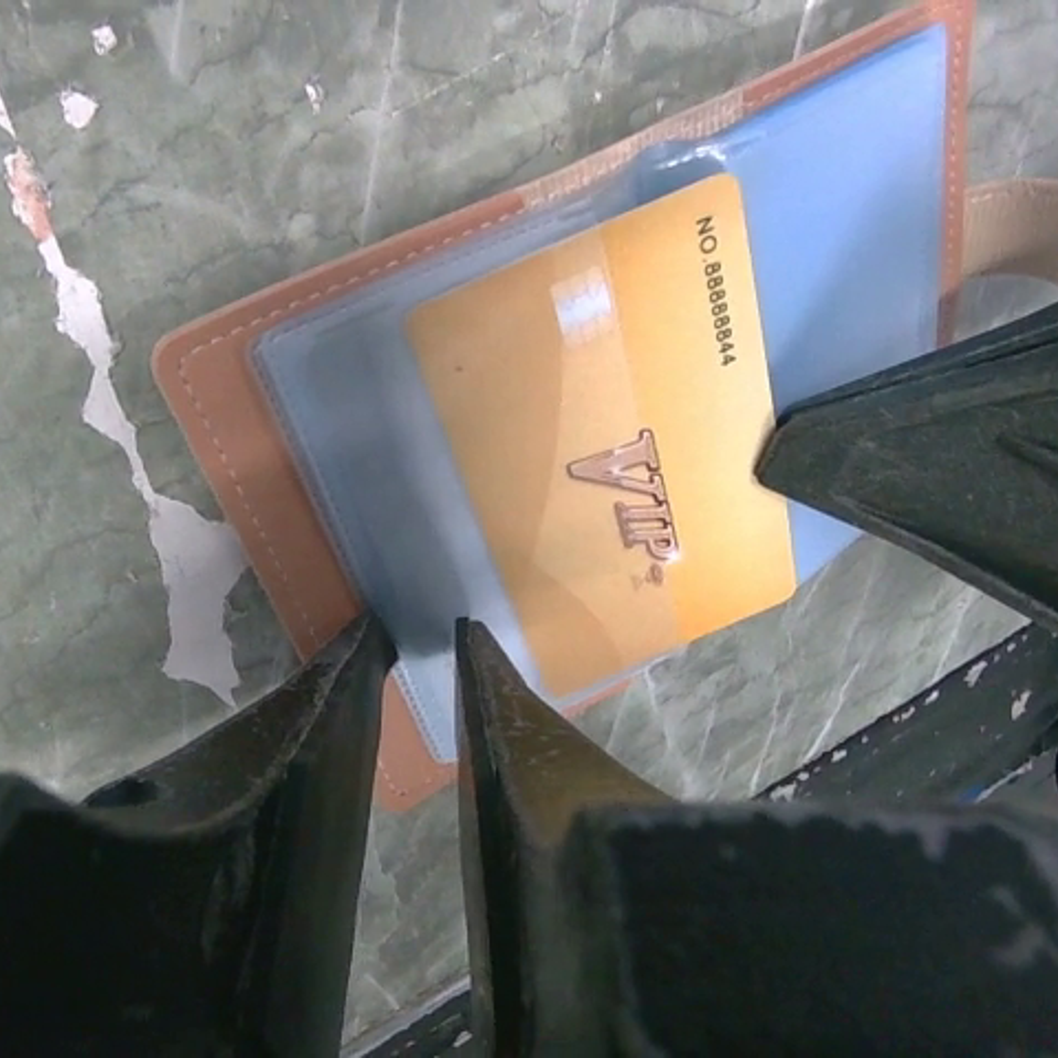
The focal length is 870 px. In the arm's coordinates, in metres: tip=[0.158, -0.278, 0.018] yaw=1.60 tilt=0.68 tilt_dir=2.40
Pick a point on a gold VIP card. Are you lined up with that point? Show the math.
Gold VIP card: at (596, 375)
Going straight down, the gripper lands at: (443, 630)
Gap right in the picture ≈ 0.021 m
Gap up in the picture ≈ 0.045 m
Picture right, in the arm's axes = (cos(yaw), sin(yaw)) = (cos(1.60), sin(1.60)) = (-0.029, 1.000)
Picture up, in the arm's axes = (-sin(yaw), cos(yaw)) = (-1.000, -0.029)
Move = gap right * picture right + gap up * picture up = 0.021 * (-0.029, 1.000) + 0.045 * (-1.000, -0.029) = (-0.046, 0.020) m
Goal = tip + move = (0.158, -0.278) + (-0.046, 0.020) = (0.112, -0.258) m
Distance to move = sqrt((-0.046)^2 + 0.020^2) = 0.050 m
Lined up (within 0.02 m)? 0.050 >= 0.02, so no
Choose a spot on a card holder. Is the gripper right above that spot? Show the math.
Card holder: at (298, 395)
Going straight down, the gripper lands at: (443, 630)
Gap right in the picture ≈ -0.024 m
Gap up in the picture ≈ 0.046 m
Picture right, in the arm's axes = (cos(yaw), sin(yaw)) = (cos(1.60), sin(1.60)) = (-0.029, 1.000)
Picture up, in the arm's axes = (-sin(yaw), cos(yaw)) = (-1.000, -0.029)
Move = gap right * picture right + gap up * picture up = -0.024 * (-0.029, 1.000) + 0.046 * (-1.000, -0.029) = (-0.045, -0.025) m
Goal = tip + move = (0.158, -0.278) + (-0.045, -0.025) = (0.113, -0.303) m
Distance to move = sqrt((-0.045)^2 + (-0.025)^2) = 0.051 m
Lined up (within 0.02 m)? 0.051 >= 0.02, so no
